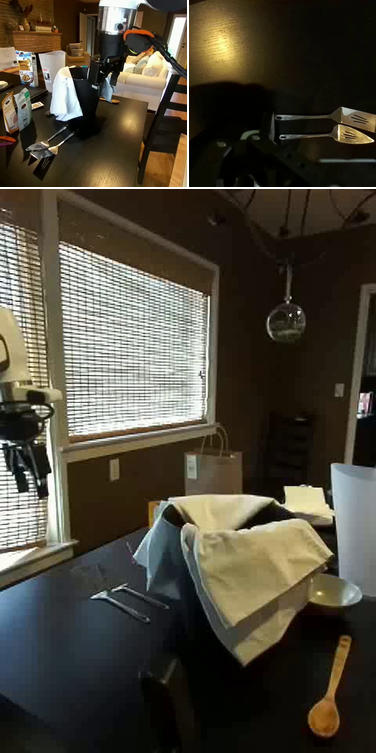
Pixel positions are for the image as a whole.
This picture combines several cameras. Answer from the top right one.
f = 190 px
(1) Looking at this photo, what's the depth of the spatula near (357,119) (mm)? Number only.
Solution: 513
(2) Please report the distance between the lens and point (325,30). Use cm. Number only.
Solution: 42.4
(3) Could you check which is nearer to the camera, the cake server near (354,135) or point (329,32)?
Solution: point (329,32)
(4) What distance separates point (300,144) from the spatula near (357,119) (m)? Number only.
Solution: 0.186
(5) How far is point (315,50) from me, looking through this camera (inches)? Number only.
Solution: 17.5
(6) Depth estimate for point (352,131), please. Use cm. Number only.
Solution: 52.9
